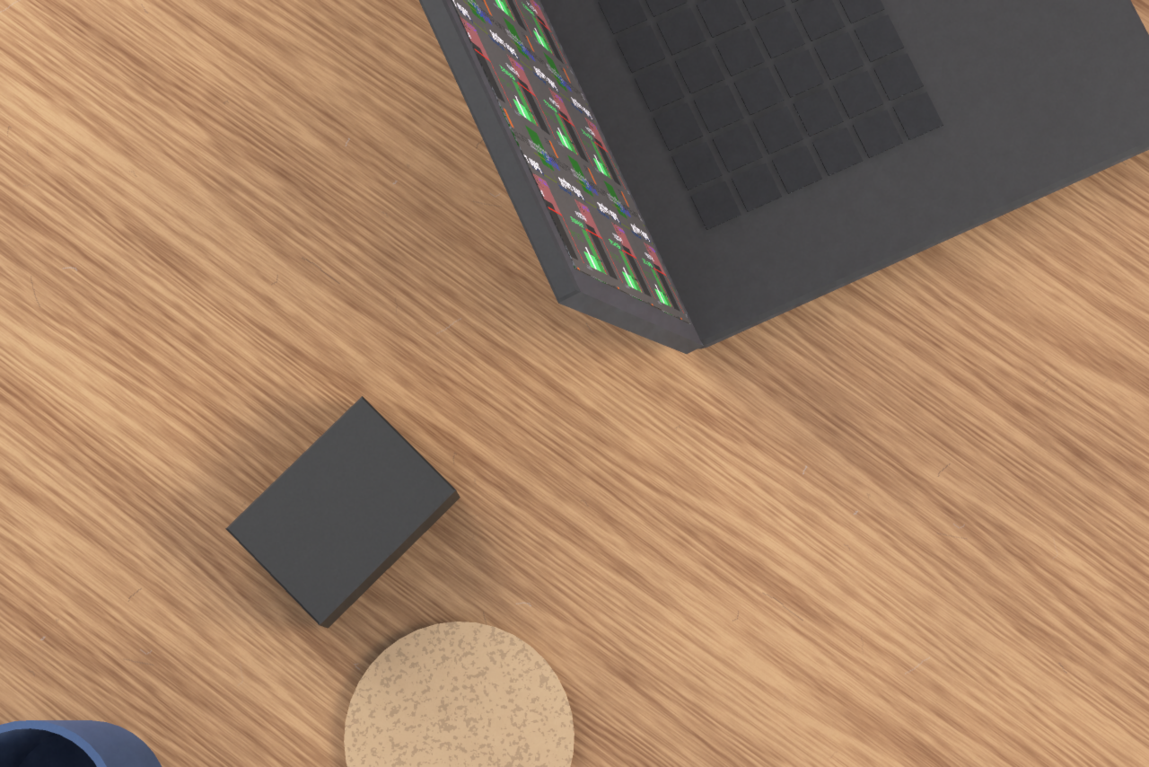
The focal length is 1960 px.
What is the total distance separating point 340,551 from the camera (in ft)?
2.59

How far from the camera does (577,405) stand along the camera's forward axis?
0.83m

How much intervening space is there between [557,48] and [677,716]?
11.10 inches

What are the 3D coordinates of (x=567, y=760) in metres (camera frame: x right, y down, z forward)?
(-0.003, 0.153, 0.798)

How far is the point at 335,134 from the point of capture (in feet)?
2.78

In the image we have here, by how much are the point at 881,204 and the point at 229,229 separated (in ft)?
0.91

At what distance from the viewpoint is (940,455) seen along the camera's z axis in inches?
32.36

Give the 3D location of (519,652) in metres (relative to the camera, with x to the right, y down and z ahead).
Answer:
(-0.023, 0.111, 0.805)

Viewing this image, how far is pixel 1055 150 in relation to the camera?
2.729 feet

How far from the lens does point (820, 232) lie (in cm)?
82.6

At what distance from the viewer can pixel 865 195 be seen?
2.720 ft

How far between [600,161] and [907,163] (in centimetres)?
13.8

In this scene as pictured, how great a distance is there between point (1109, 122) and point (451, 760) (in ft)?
1.26

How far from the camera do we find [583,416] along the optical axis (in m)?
0.83

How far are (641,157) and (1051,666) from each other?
272mm

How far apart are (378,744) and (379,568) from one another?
0.07 metres

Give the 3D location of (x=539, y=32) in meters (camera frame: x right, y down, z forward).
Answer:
(-0.014, -0.142, 0.794)

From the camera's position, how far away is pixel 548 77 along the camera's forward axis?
756 mm
